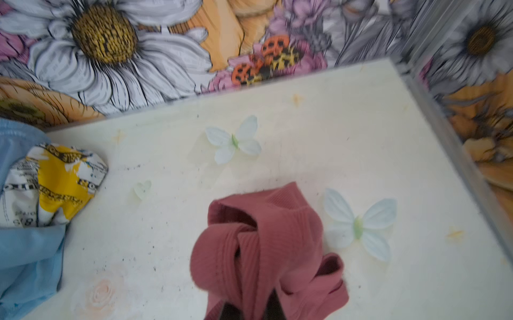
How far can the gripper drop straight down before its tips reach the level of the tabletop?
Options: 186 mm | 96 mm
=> 186 mm
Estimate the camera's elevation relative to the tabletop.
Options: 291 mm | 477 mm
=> 291 mm
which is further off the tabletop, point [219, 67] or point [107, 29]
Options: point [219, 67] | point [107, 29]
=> point [107, 29]
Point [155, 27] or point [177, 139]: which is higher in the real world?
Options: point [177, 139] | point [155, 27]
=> point [155, 27]
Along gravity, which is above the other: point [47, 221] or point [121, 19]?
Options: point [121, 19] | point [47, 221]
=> point [121, 19]
